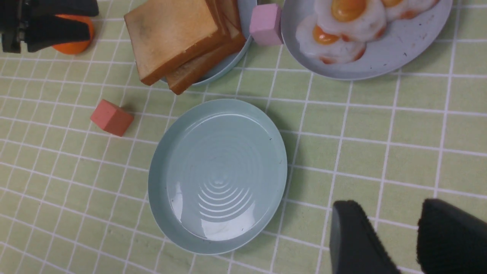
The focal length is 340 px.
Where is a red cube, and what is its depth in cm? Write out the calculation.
Pixel: (110, 118)
Endpoints: (96, 108), (126, 129)
Apparent size = √((126 − 96)² + (129 − 108)²) = 37 px
Real size ≈ 5.1 cm
Distance = focal length × real size / apparent size = 340 × 5.1 / 37 = 46.9 cm
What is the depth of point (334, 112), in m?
0.392
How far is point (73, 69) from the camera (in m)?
0.596
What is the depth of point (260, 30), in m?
0.422
